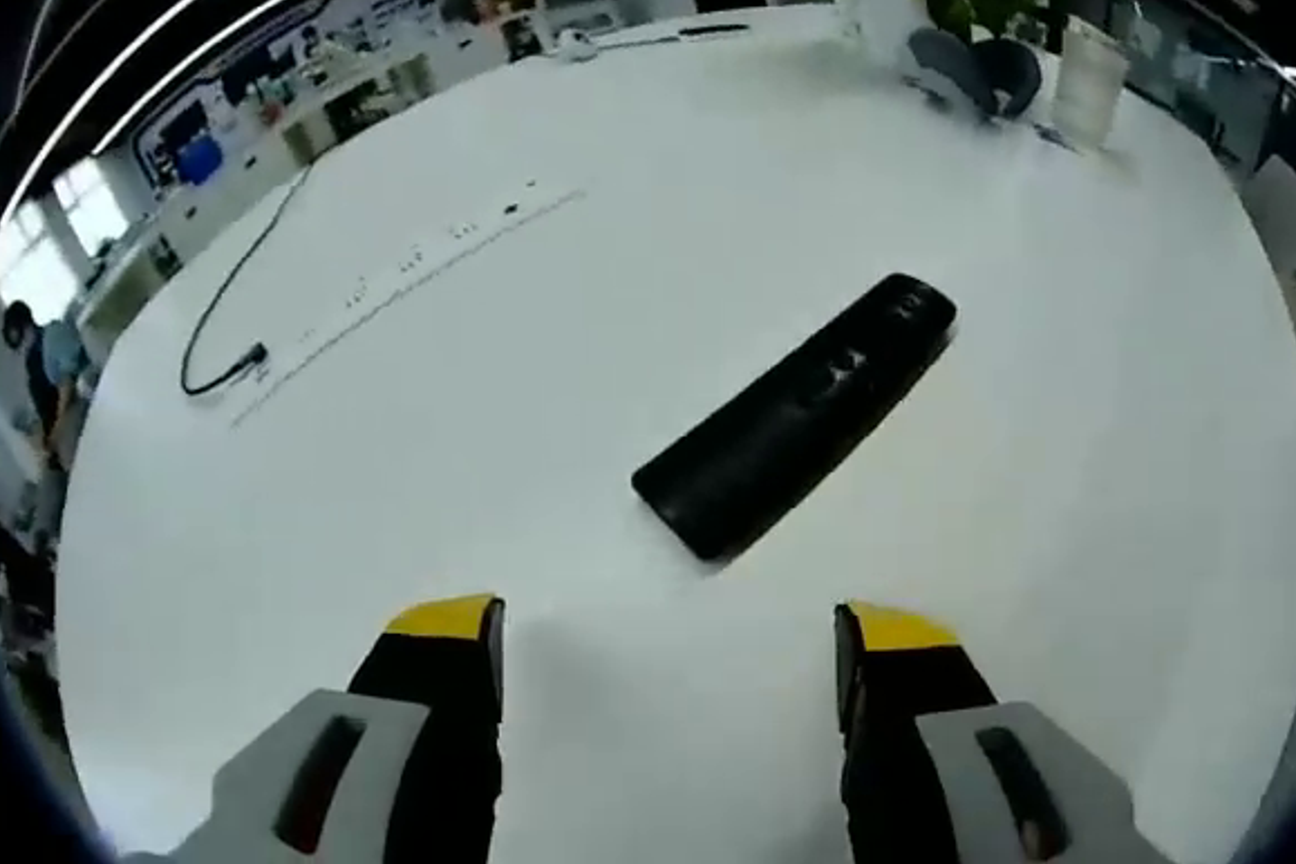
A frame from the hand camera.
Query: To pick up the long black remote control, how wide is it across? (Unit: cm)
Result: 4.2 centimetres
